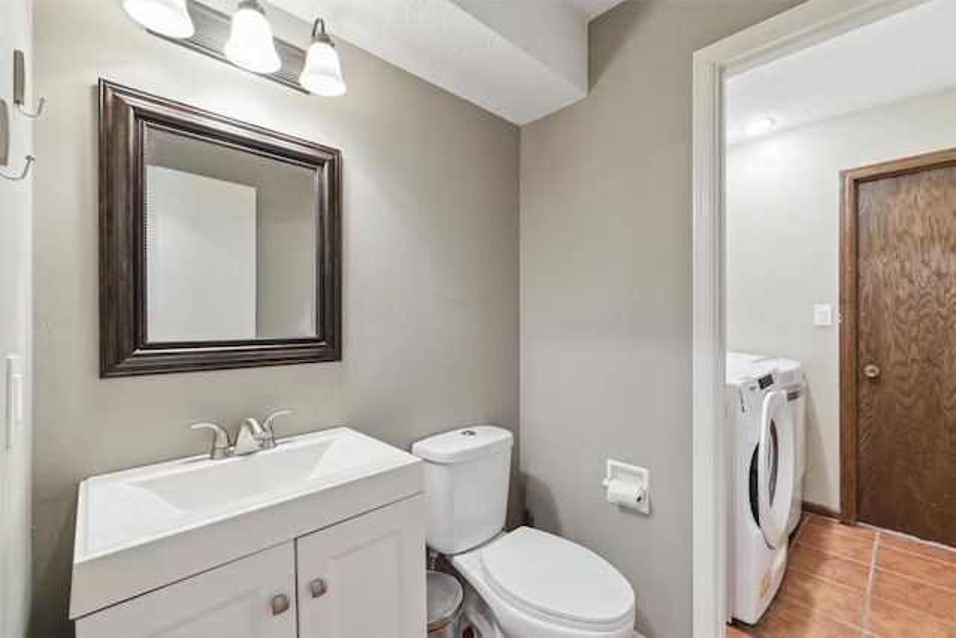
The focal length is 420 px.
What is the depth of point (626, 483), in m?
1.593
